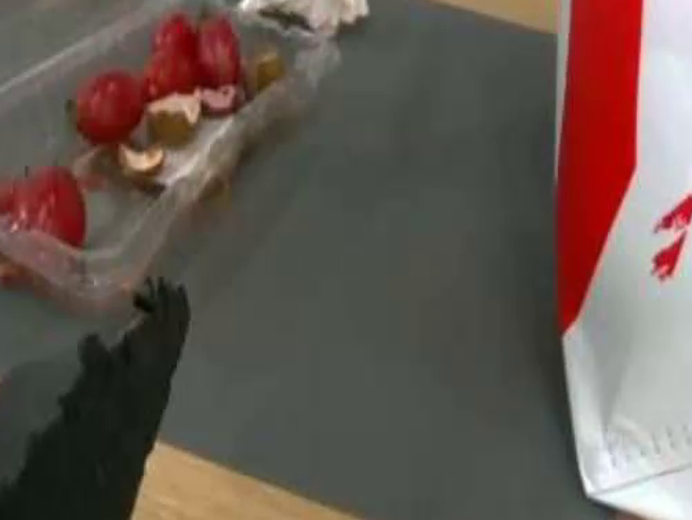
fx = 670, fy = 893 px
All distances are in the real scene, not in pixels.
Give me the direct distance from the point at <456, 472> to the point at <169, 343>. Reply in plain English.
distance from the point at <456, 472> to the point at <169, 343> is roughly 14.1 cm

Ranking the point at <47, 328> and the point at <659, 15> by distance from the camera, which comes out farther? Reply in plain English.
Measured from the camera, the farther of the point at <47, 328> and the point at <659, 15> is the point at <47, 328>.

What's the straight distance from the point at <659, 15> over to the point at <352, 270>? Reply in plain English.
The point at <659, 15> and the point at <352, 270> sit about 15.4 cm from each other.

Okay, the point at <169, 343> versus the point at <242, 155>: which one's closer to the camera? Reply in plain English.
When the point at <169, 343> and the point at <242, 155> are compared by distance to the camera, the closer is the point at <169, 343>.

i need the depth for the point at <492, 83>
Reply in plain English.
As far as I can tell, the point at <492, 83> is 44.6 cm from the camera.

